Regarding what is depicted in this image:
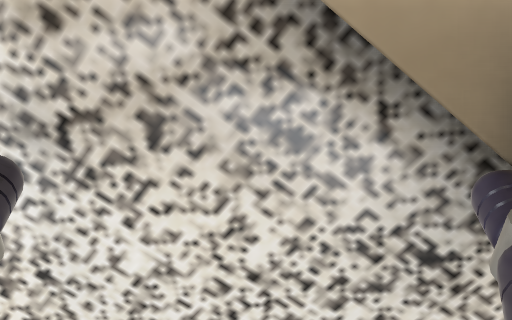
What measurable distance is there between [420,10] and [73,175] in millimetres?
189

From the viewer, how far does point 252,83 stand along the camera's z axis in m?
0.23

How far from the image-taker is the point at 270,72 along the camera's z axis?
9.01 inches

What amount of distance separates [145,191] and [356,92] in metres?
0.12

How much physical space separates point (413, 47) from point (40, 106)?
0.18 m

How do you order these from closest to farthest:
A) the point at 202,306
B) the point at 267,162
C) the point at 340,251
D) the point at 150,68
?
the point at 150,68, the point at 267,162, the point at 340,251, the point at 202,306

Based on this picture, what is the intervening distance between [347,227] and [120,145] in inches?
5.15

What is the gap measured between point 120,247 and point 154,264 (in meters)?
0.02

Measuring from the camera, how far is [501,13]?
184 millimetres

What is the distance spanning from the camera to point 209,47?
0.736 ft

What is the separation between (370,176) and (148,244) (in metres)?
0.13

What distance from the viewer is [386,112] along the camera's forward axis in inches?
9.30

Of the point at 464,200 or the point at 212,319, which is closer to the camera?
the point at 464,200

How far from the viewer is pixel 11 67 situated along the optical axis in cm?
23.2

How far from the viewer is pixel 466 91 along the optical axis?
0.653ft

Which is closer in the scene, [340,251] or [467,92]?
[467,92]

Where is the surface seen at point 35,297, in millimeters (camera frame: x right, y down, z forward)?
(-138, 86, 300)

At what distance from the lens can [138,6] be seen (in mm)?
217

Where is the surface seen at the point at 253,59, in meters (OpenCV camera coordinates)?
(-0.001, -0.047, 0.226)

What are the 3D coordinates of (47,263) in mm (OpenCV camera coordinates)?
(-125, 62, 287)

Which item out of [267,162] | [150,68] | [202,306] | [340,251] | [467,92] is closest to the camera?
[467,92]

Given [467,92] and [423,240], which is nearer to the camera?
[467,92]

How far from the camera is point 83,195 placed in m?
0.26
